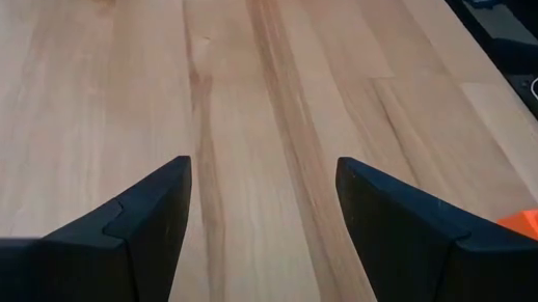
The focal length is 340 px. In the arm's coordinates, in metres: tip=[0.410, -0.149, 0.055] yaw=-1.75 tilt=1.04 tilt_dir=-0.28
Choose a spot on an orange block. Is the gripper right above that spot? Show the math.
Orange block: pixel (537, 222)
Spot straight below the gripper: (236, 238)
Gap right in the picture ≈ 0.140 m
Gap up in the picture ≈ 0.006 m
Picture right, in the arm's axes = (cos(yaw), sin(yaw)) = (cos(-1.75), sin(-1.75)) = (-0.178, -0.984)
Picture up, in the arm's axes = (-sin(yaw), cos(yaw)) = (0.984, -0.178)
Move = gap right × picture right + gap up × picture up = 0.140 × (-0.178, -0.984) + 0.006 × (0.984, -0.178) = (-0.019, -0.139) m
Goal = tip + move = (0.410, -0.149) + (-0.019, -0.139) = (0.391, -0.288) m
Length of the move = √((-0.019)² + (-0.139)²) = 0.140 m
Lined up (within 0.02 m)? 0.140 ≥ 0.02, so no
